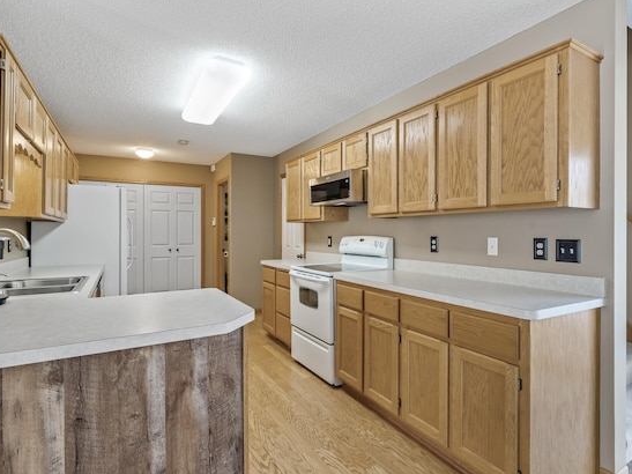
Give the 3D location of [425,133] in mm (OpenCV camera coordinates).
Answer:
(751, -703, 2536)

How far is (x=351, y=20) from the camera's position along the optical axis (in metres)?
2.12

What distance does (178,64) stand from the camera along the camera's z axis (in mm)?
2693

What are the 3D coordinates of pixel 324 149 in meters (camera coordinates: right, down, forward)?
(0.09, -0.88, 3.82)

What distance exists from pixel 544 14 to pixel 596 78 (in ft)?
1.67

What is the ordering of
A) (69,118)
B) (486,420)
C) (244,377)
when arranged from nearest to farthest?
(244,377) → (486,420) → (69,118)

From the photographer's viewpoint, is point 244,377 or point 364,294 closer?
point 244,377

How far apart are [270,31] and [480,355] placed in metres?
2.11

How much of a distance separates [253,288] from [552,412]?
4567mm

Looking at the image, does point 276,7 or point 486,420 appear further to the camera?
point 276,7

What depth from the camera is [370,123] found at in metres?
3.58

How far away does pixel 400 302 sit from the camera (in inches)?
87.8

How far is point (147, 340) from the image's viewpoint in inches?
44.9

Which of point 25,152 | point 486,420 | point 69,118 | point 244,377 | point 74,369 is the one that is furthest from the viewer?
point 69,118

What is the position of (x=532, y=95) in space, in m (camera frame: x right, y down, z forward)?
(1.09, -0.71, 1.85)

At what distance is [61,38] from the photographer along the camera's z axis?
2384 millimetres

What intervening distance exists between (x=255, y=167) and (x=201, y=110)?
8.30 ft

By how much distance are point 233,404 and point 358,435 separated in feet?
4.25

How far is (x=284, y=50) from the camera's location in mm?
2477

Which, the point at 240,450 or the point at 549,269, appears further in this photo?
the point at 549,269

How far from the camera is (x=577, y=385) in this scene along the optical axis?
5.48 feet

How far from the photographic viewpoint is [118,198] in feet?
13.1

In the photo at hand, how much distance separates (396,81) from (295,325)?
2.28 metres
